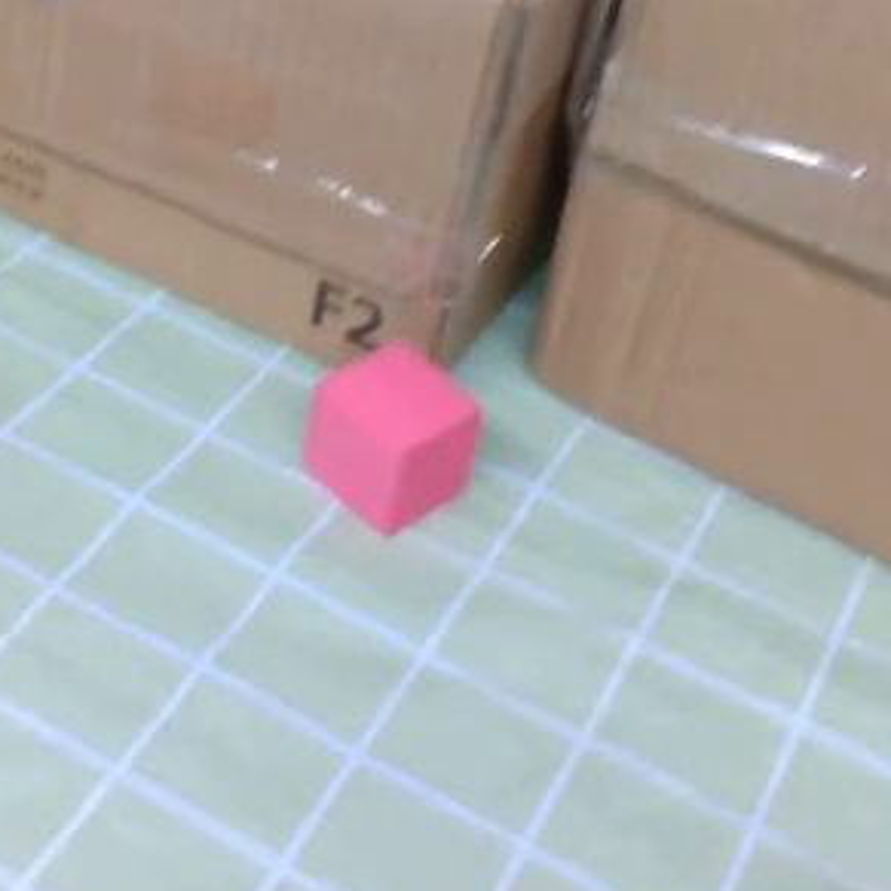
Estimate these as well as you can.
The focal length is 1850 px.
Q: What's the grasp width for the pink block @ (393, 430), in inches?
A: 2.0 inches
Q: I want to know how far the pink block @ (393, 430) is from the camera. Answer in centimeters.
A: 51.7 centimeters
